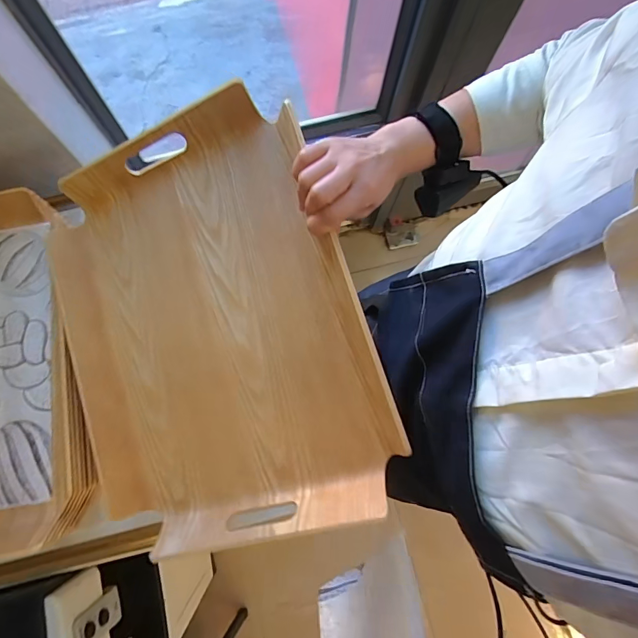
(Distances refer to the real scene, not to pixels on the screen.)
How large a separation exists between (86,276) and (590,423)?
49.6 cm

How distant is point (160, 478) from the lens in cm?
43.7

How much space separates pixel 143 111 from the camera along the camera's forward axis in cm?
149.5

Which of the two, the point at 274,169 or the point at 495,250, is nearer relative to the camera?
the point at 495,250

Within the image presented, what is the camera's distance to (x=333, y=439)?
1.299ft

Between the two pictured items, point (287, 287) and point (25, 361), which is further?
point (25, 361)

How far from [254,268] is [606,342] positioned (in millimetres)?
307

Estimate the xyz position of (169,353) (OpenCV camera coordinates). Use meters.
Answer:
(-0.173, 0.039, 0.438)

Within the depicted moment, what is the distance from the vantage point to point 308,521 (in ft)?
1.199

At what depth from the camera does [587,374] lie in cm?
20.3

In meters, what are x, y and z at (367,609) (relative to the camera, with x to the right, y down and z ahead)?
(0.042, 0.265, 0.372)

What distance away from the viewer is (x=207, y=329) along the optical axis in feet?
1.394

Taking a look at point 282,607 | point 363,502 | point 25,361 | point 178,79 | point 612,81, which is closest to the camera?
point 612,81

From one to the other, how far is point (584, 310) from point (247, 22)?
195.3 cm

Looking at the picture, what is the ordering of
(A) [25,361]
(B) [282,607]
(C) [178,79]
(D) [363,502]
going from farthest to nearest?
(C) [178,79]
(B) [282,607]
(A) [25,361]
(D) [363,502]

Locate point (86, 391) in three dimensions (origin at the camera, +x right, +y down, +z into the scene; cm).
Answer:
(-27.1, 8.4, 43.7)

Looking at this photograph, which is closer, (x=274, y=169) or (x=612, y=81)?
(x=612, y=81)

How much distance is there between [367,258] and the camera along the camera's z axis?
55.30 inches

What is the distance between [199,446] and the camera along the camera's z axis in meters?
0.431

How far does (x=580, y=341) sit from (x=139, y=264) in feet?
1.390

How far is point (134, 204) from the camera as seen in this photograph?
445 mm

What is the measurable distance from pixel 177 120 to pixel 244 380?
0.942 ft

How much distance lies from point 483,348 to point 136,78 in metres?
1.869
